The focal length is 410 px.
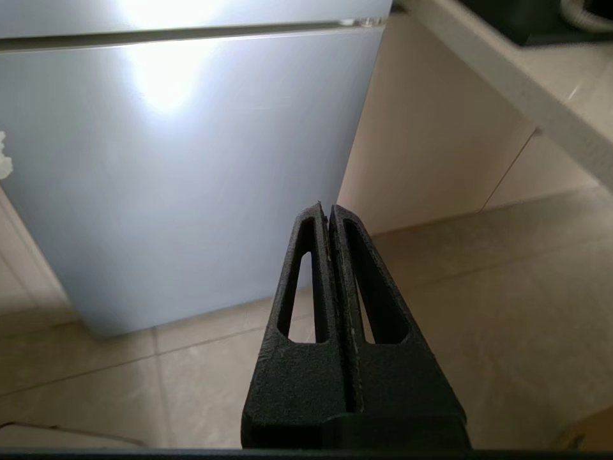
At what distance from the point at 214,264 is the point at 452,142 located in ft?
2.36

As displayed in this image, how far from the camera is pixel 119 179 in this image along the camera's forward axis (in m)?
0.69

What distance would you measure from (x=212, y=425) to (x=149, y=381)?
0.641ft

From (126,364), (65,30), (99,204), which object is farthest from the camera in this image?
(126,364)

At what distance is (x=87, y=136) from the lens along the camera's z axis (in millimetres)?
612

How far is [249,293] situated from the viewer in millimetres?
1151

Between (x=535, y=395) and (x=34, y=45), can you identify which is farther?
(x=535, y=395)

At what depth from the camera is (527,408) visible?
42.61 inches

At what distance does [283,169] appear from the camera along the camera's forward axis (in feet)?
2.73

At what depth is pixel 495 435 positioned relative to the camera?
1.03 m

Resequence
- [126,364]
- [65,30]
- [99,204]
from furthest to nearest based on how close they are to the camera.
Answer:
[126,364], [99,204], [65,30]

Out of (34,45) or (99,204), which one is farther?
(99,204)

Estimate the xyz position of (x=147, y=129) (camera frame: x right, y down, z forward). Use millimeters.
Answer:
(-252, -160, 644)

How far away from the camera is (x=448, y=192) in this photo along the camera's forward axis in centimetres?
134.3

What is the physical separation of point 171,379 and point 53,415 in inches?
10.97

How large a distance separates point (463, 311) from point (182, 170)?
36.40 inches

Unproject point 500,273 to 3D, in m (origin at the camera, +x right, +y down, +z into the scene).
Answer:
(0.623, 0.140, 1.341)

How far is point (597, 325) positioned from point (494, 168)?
0.56 m

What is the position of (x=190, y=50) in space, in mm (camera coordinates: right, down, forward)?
(-166, -257, 581)

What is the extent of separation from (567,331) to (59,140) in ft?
4.50

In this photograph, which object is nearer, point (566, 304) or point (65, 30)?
point (65, 30)

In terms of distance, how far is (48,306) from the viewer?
3.280ft

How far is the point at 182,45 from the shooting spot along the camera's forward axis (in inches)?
22.48
